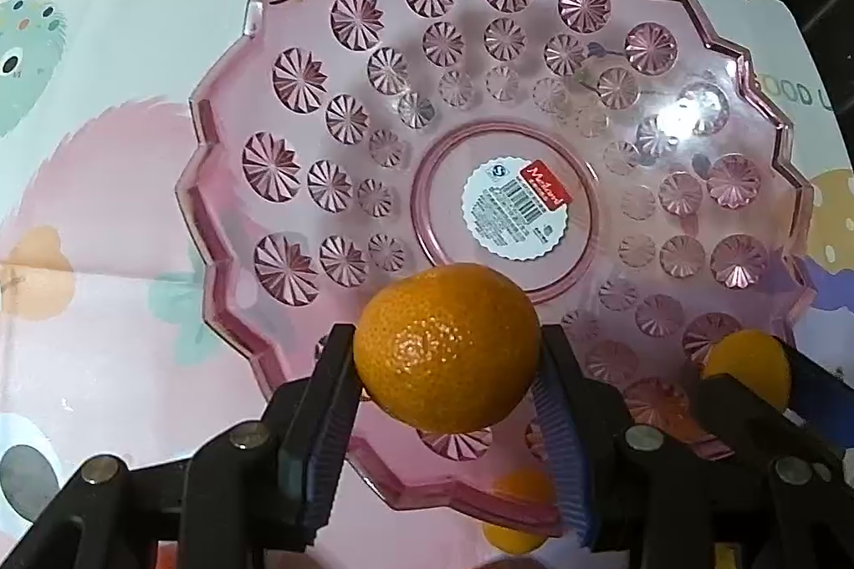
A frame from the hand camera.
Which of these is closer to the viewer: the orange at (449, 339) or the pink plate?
The orange
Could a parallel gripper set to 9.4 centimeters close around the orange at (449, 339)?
Yes
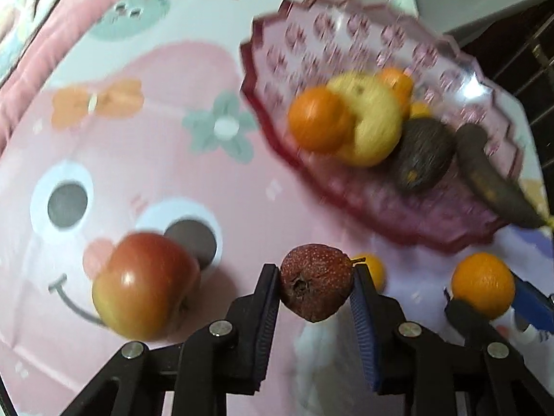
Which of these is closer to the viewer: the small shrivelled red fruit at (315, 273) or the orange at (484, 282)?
The small shrivelled red fruit
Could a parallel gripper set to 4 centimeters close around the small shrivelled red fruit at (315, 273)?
Yes
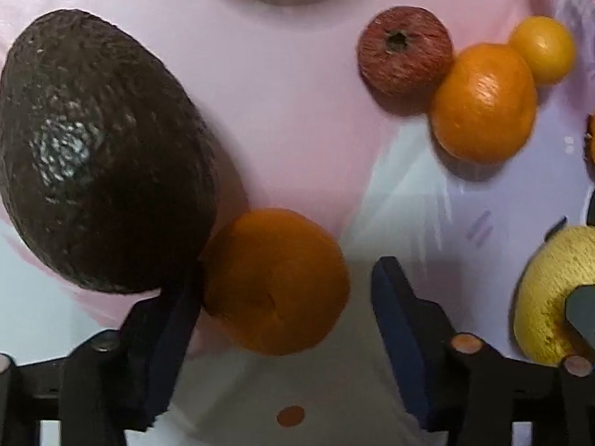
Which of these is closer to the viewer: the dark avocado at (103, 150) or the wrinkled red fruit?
The dark avocado
